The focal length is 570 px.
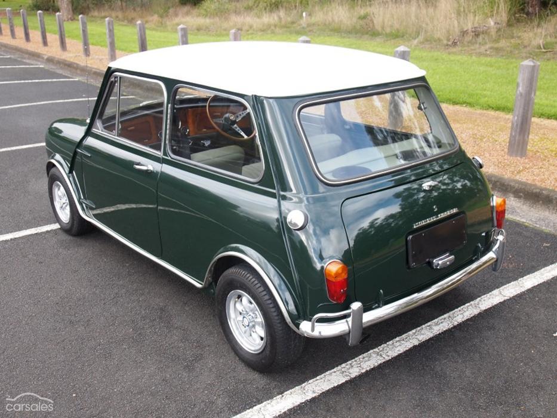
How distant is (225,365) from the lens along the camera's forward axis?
346 cm

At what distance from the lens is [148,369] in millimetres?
3430

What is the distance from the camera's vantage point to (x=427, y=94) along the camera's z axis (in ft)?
12.5

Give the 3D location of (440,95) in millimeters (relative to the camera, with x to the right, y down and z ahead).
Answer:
(2680, -1874, 9461)

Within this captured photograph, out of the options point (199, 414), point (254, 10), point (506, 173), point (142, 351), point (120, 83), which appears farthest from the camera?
point (254, 10)

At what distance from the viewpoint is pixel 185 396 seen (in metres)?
3.19

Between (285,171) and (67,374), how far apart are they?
5.81ft

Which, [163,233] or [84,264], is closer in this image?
[163,233]

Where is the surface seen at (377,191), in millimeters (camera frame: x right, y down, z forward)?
(551, -95, 3193)

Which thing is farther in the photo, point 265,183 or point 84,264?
point 84,264

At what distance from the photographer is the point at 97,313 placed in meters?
4.03

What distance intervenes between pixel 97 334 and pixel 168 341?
49 centimetres

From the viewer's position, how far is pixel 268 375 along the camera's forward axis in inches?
132

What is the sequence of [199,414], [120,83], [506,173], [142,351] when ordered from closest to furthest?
1. [199,414]
2. [142,351]
3. [120,83]
4. [506,173]

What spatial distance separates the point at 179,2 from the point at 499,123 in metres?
26.8

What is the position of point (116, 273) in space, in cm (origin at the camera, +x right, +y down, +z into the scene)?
(-130, 52, 459)

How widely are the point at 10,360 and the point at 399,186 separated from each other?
259cm

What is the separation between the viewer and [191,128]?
3.89 meters

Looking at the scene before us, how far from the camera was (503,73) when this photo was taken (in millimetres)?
10969

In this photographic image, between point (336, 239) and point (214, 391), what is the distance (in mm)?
1125

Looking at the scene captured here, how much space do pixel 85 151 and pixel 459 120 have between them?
5.53m

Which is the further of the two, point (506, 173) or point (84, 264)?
point (506, 173)

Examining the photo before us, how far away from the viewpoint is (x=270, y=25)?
832 inches
